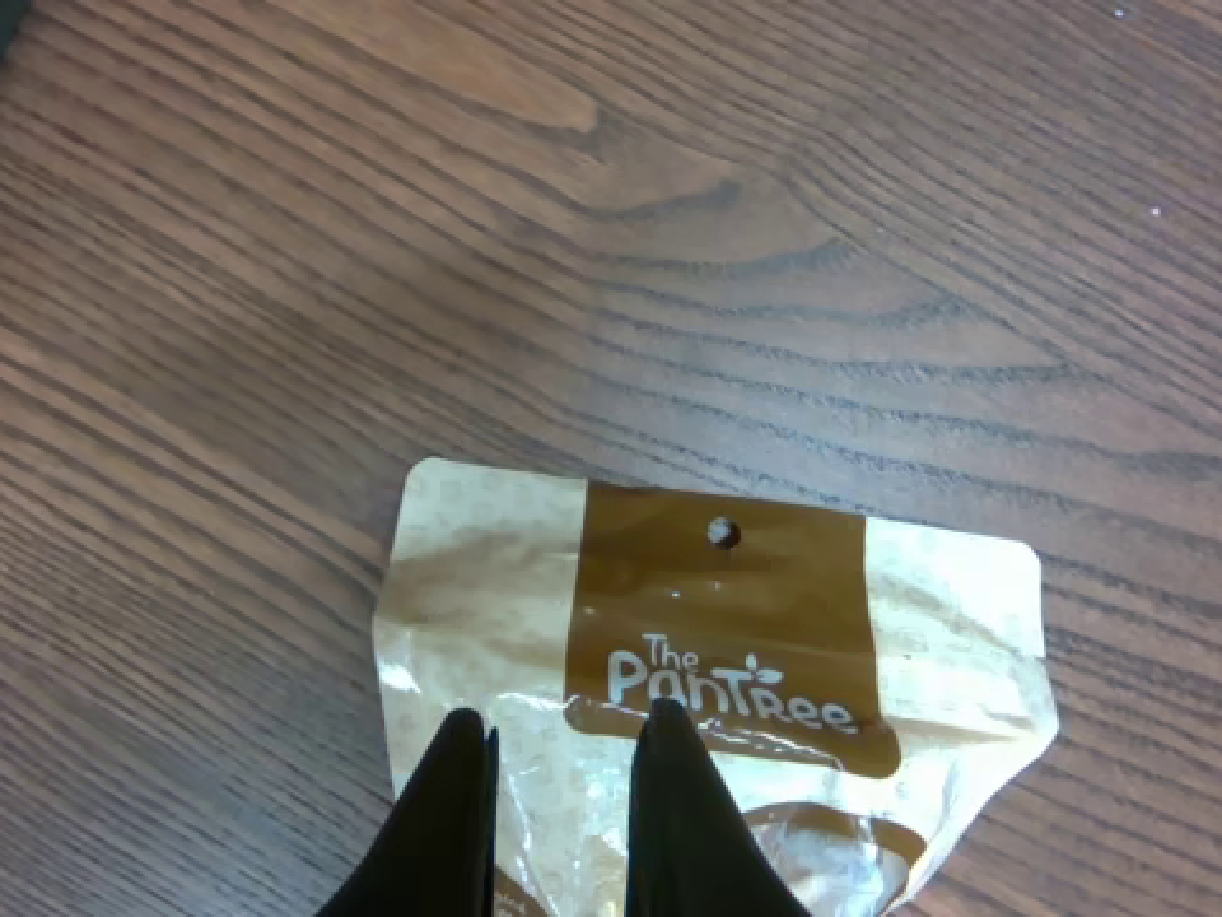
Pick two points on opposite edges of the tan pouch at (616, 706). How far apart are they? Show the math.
Real size ≈ 14.7 cm
Edges: (381, 676), (1032, 760)
Apparent size = sqrt((1032 - 381)^2 + (760 - 676)^2) = 656 px
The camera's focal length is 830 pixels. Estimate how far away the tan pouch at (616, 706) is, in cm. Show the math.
Depth = focal length * real size / apparent size = 830 * 14.7 / 656 = 18.6 cm
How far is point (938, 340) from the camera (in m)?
0.206
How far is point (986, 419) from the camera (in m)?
0.206
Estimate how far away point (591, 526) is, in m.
0.202
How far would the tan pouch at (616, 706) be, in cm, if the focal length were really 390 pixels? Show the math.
Depth = focal length * real size / apparent size = 390 * 14.7 / 656 = 8.7 cm
